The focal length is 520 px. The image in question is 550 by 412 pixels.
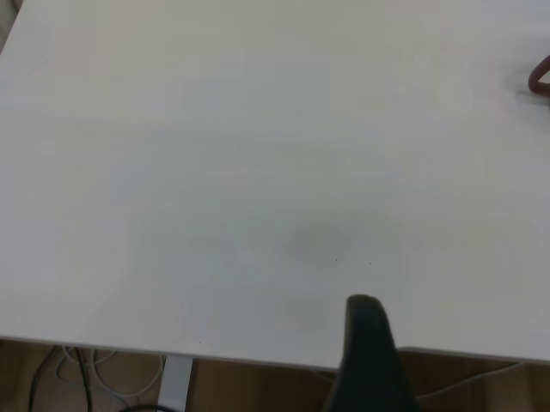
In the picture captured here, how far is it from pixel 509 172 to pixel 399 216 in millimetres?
125

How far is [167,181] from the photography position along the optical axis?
0.52m

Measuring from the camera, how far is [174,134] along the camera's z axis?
1.795 feet

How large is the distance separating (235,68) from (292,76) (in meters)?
0.06

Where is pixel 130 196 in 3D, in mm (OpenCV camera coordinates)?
(-147, -16, 516)

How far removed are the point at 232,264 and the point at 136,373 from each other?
1.22 metres

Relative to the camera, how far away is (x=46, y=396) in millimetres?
1536

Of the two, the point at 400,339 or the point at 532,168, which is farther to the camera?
the point at 532,168

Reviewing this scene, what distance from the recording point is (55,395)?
1539 millimetres

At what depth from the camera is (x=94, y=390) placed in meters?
1.54

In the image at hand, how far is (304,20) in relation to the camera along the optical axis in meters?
0.62

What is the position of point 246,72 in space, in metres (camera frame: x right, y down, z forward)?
(-0.038, -0.155, 0.583)

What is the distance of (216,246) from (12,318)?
0.19 metres

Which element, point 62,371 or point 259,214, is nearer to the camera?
point 259,214

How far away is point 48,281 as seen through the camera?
0.48 meters

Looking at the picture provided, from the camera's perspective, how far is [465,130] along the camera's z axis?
0.55 m

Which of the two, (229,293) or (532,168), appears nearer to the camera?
(229,293)

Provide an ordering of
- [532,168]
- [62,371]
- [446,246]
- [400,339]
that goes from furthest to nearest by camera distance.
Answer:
[62,371] → [532,168] → [446,246] → [400,339]

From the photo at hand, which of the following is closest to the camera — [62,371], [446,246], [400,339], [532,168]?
[400,339]

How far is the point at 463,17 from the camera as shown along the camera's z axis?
0.62 meters

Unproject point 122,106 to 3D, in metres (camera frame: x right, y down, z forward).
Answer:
(-0.168, -0.112, 0.561)

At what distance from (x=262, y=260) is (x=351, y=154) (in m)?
0.15

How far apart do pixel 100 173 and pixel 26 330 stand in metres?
0.16
